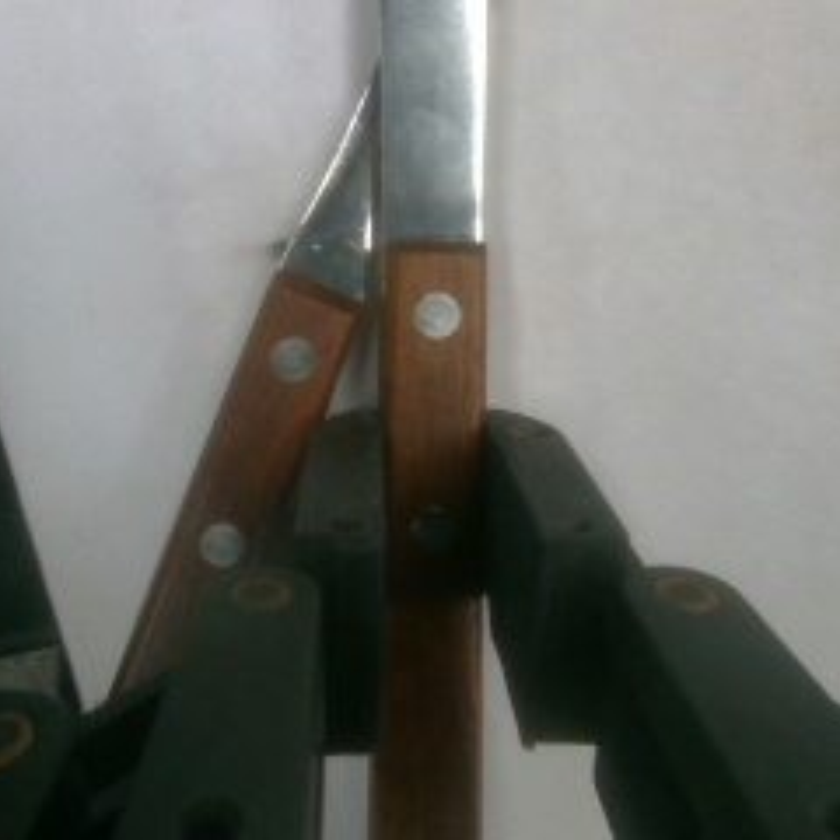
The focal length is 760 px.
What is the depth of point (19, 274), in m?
0.109
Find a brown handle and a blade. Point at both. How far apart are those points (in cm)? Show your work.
Brown handle: pixel (428, 761), depth: about 8.8 cm
Blade: pixel (432, 61), depth: about 8.8 cm
Offset in the image plane: about 8.2 cm
Depth offset = 8.8 - 8.8 = 0.0 cm
Distance = sqrt(offset in the image plane^2 + depth offset^2) = sqrt(8.2^2 + 0.0^2) = 8.2 cm
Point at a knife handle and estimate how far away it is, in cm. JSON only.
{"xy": [288, 365], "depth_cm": 9.6}
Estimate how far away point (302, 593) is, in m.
0.067
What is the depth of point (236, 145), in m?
0.108
